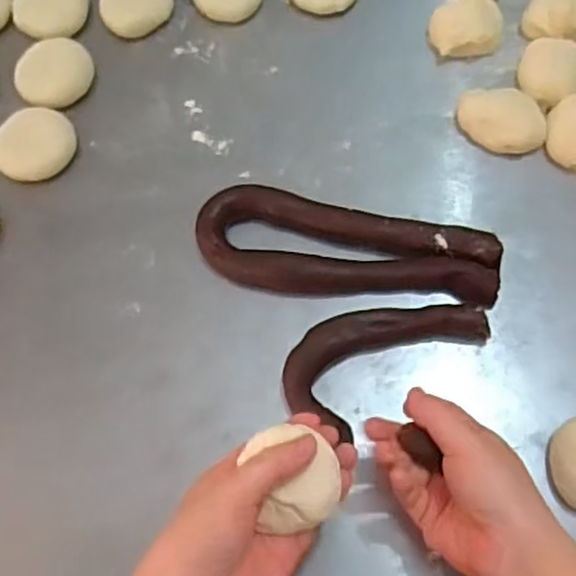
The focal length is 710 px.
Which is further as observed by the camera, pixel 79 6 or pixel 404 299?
pixel 79 6

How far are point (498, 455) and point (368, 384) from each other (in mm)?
138

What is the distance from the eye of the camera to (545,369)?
552mm

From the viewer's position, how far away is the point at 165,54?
0.678m

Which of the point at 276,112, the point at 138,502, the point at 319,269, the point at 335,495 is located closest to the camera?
the point at 335,495

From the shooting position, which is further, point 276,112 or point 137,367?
point 276,112

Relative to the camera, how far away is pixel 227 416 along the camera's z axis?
1.787ft

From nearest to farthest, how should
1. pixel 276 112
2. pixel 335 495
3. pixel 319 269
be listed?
pixel 335 495, pixel 319 269, pixel 276 112

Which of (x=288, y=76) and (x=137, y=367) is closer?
(x=137, y=367)

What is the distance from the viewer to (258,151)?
0.636 m

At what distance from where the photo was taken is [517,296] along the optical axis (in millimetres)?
574

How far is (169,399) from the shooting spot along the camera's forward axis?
55.3cm

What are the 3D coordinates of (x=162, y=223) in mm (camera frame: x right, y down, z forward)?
(-106, -54, 604)

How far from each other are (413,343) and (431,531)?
15.3 centimetres

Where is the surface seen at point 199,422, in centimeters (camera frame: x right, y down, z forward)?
(-6.7, 10.2, 54.4)

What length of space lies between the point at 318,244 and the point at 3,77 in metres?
0.345

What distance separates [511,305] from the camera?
570 mm

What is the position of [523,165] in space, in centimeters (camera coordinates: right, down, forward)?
(20.6, -10.7, 61.4)

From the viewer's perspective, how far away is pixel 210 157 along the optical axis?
632 mm

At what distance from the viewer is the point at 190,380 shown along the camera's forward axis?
55.5 cm

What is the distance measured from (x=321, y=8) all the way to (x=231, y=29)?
0.088 meters

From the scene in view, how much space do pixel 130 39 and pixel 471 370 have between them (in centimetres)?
44.0

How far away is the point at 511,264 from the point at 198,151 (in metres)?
0.288
